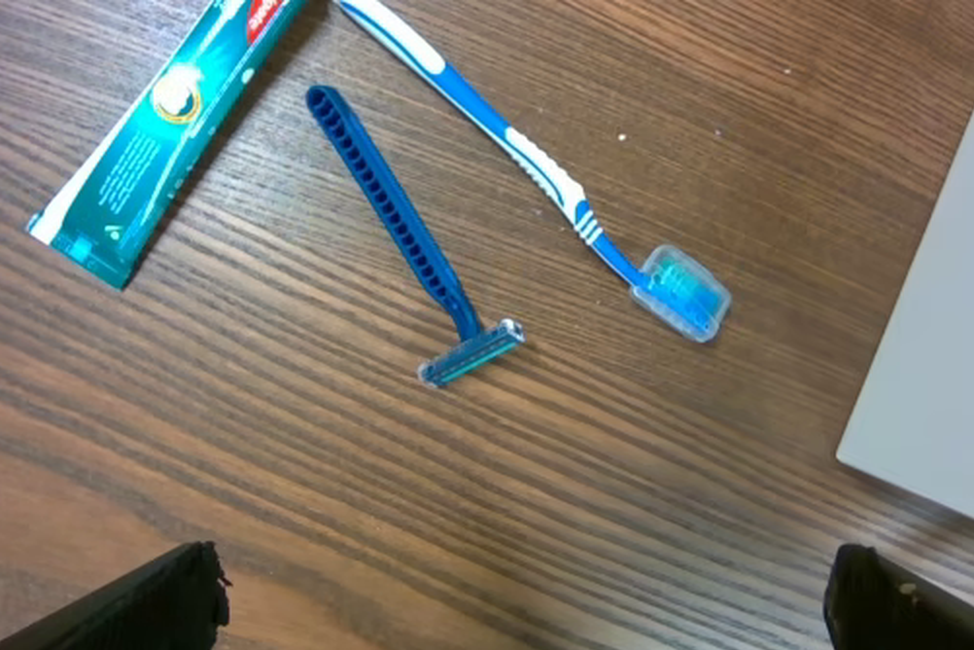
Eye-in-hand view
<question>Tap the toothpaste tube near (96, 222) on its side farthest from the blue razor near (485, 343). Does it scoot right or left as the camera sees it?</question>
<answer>right</answer>
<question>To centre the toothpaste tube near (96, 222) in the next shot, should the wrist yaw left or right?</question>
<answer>left</answer>
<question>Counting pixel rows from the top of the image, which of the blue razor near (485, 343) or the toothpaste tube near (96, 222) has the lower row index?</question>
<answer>the toothpaste tube</answer>
